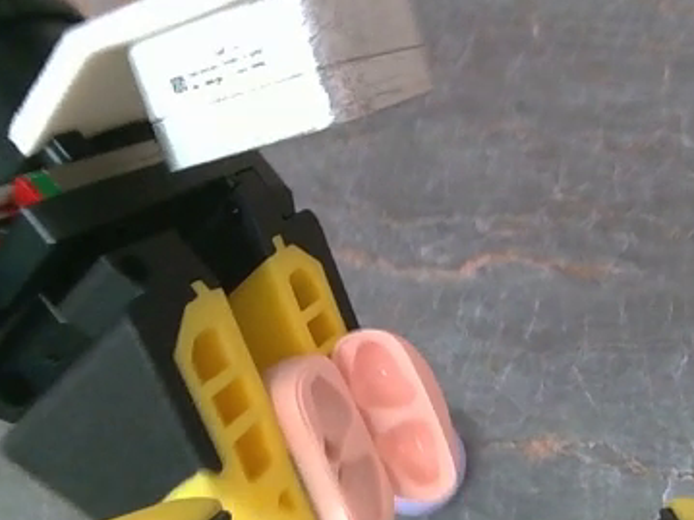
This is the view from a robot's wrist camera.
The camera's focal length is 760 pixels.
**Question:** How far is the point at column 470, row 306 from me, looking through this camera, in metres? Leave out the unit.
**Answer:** 0.413

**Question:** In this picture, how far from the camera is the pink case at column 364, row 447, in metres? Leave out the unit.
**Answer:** 0.182

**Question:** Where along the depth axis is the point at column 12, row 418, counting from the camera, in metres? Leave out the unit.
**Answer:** 0.181

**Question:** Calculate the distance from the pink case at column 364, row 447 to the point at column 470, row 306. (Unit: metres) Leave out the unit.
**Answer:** 0.240

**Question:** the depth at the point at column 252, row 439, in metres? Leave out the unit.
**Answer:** 0.168

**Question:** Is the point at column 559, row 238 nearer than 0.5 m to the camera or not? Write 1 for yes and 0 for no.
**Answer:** 1

